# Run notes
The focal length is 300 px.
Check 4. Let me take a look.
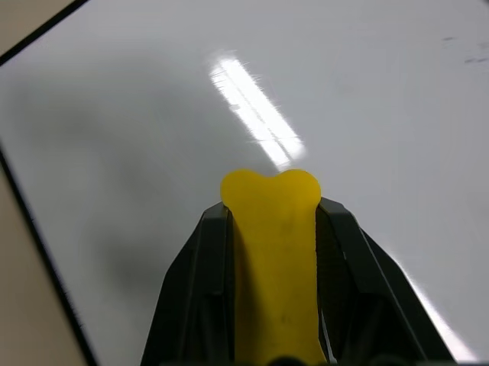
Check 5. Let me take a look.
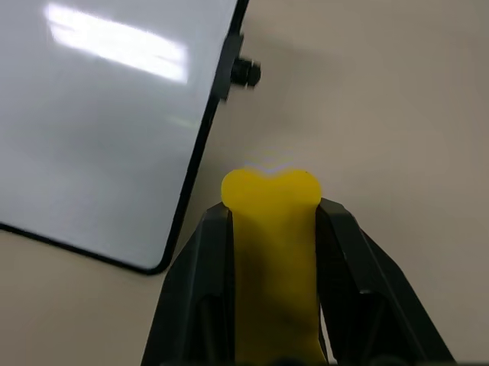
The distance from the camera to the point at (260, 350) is 8cm.
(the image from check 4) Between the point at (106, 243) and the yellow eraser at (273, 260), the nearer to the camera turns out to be the yellow eraser at (273, 260).
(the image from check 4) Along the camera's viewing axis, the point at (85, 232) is 12cm out.
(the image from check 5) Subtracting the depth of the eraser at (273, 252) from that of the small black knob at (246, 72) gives 7cm.
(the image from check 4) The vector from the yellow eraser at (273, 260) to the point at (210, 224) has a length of 2cm.
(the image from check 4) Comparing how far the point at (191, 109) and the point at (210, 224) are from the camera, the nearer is the point at (210, 224).
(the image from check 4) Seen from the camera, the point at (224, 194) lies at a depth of 9cm.
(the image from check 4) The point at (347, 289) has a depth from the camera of 7cm.
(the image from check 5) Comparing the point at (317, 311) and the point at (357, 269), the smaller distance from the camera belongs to the point at (357, 269).
